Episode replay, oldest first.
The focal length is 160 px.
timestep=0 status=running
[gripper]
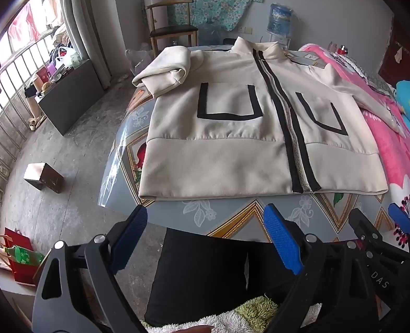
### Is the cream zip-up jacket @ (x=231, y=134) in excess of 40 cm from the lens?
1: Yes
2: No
2

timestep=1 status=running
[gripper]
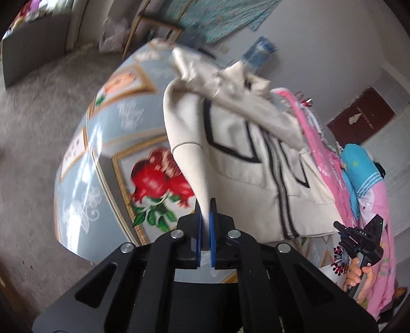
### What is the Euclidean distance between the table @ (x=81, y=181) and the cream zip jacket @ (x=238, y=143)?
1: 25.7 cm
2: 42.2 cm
1

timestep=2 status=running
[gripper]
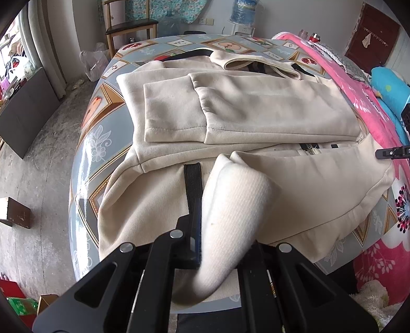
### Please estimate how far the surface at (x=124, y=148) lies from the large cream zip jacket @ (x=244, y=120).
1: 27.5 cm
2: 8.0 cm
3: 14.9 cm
3

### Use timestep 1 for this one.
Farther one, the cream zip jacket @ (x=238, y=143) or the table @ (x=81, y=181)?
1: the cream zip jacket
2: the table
1

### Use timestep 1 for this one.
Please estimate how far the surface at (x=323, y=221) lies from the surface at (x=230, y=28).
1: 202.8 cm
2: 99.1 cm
1

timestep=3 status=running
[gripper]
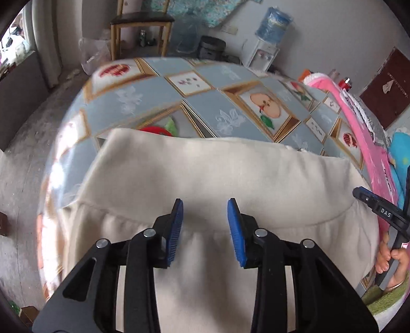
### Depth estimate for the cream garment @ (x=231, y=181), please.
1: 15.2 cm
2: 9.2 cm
1

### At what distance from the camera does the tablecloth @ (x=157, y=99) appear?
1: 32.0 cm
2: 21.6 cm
2

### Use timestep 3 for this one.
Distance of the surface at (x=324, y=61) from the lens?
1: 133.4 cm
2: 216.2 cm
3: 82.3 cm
1

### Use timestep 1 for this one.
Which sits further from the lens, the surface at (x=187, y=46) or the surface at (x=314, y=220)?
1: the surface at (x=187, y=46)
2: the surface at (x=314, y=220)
1

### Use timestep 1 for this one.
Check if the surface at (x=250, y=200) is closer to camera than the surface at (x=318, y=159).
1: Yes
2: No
1

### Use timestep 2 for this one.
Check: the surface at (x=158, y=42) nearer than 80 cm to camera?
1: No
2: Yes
2

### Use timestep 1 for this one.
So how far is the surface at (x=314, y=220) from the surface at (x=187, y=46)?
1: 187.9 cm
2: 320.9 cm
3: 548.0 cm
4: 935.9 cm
1

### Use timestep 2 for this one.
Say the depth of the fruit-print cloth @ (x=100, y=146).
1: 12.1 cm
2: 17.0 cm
2

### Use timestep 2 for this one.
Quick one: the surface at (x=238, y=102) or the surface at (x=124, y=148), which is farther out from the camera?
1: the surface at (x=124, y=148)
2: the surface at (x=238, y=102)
2

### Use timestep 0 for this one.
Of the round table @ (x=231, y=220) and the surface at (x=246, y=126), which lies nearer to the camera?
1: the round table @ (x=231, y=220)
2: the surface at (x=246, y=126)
1

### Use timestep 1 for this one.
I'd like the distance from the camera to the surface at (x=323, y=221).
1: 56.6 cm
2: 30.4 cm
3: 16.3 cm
2

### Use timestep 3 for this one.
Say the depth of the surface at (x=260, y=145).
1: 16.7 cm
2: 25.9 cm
1

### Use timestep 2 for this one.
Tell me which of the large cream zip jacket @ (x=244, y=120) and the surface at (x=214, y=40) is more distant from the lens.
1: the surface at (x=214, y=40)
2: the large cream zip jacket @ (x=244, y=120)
1

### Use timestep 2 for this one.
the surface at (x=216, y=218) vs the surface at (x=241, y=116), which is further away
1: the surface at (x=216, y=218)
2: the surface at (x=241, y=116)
2

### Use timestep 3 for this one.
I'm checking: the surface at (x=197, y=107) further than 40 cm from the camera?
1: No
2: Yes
1

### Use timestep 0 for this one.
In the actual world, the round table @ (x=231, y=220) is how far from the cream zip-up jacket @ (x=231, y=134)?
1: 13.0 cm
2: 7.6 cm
1

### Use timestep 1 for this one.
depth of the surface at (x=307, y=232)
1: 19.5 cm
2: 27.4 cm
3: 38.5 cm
2

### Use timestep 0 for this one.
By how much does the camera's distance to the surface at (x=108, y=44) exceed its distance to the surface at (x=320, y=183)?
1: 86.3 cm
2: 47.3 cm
1

